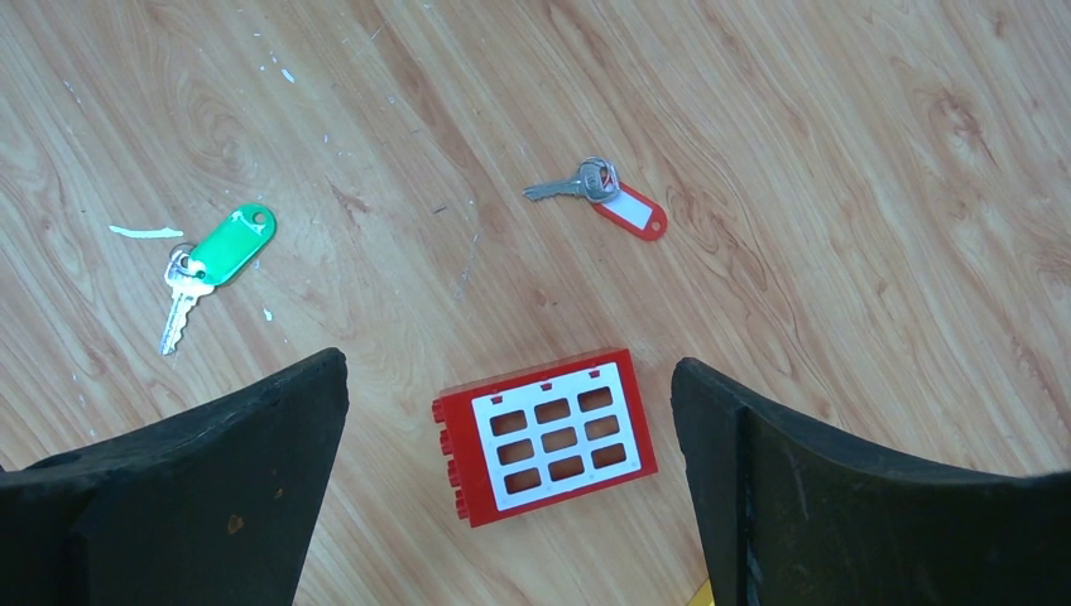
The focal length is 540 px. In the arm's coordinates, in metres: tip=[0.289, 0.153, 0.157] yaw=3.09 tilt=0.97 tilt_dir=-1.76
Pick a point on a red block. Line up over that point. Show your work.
Red block: at (544, 438)
Going straight down, the gripper lands at: (471, 354)
Offset right in the image ≈ 0.033 m
Offset up in the image ≈ -0.039 m
Image right, in the arm's axes = (cos(yaw), sin(yaw)) = (cos(3.09), sin(3.09)) = (-0.999, 0.052)
Image up, in the arm's axes = (-sin(yaw), cos(yaw)) = (-0.052, -0.999)
Move = offset right * image right + offset up * image up = 0.033 * (-0.999, 0.052) + (-0.039) * (-0.052, -0.999) = (-0.031, 0.041) m
Goal = tip + move = (0.289, 0.153) + (-0.031, 0.041) = (0.258, 0.194) m
Length of the move = sqrt((-0.031)^2 + 0.041^2) = 0.051 m
Lined up before moving (within 0.02 m)? 0.051 >= 0.02, so no
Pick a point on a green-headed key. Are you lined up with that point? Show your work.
Green-headed key: at (233, 245)
Going straight down, the gripper lands at: (471, 354)
Offset right in the image ≈ -0.120 m
Offset up in the image ≈ 0.056 m
Image right, in the arm's axes = (cos(yaw), sin(yaw)) = (cos(3.09), sin(3.09)) = (-0.999, 0.052)
Image up, in the arm's axes = (-sin(yaw), cos(yaw)) = (-0.052, -0.999)
Move = offset right * image right + offset up * image up = -0.120 * (-0.999, 0.052) + 0.056 * (-0.052, -0.999) = (0.117, -0.062) m
Goal = tip + move = (0.289, 0.153) + (0.117, -0.062) = (0.406, 0.091) m
Length of the move = sqrt(0.117^2 + (-0.062)^2) = 0.132 m
Lined up (within 0.02 m)? 0.132 >= 0.02, so no
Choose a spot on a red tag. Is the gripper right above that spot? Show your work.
Red tag: at (630, 208)
Going straight down, the gripper lands at: (471, 354)
Offset right in the image ≈ 0.088 m
Offset up in the image ≈ 0.081 m
Image right, in the arm's axes = (cos(yaw), sin(yaw)) = (cos(3.09), sin(3.09)) = (-0.999, 0.052)
Image up, in the arm's axes = (-sin(yaw), cos(yaw)) = (-0.052, -0.999)
Move = offset right * image right + offset up * image up = 0.088 * (-0.999, 0.052) + 0.081 * (-0.052, -0.999) = (-0.092, -0.076) m
Goal = tip + move = (0.289, 0.153) + (-0.092, -0.076) = (0.197, 0.077) m
Length of the move = sqrt((-0.092)^2 + (-0.076)^2) = 0.119 m
Lined up (within 0.02 m)? 0.119 >= 0.02, so no
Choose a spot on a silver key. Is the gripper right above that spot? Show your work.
Silver key: at (592, 183)
Going straight down, the gripper lands at: (471, 354)
Offset right in the image ≈ 0.066 m
Offset up in the image ≈ 0.094 m
Image right, in the arm's axes = (cos(yaw), sin(yaw)) = (cos(3.09), sin(3.09)) = (-0.999, 0.052)
Image up, in the arm's axes = (-sin(yaw), cos(yaw)) = (-0.052, -0.999)
Move = offset right * image right + offset up * image up = 0.066 * (-0.999, 0.052) + 0.094 * (-0.052, -0.999) = (-0.071, -0.090) m
Goal = tip + move = (0.289, 0.153) + (-0.071, -0.090) = (0.218, 0.063) m
Length of the move = sqrt((-0.071)^2 + (-0.090)^2) = 0.115 m
Lined up (within 0.02 m)? 0.115 >= 0.02, so no
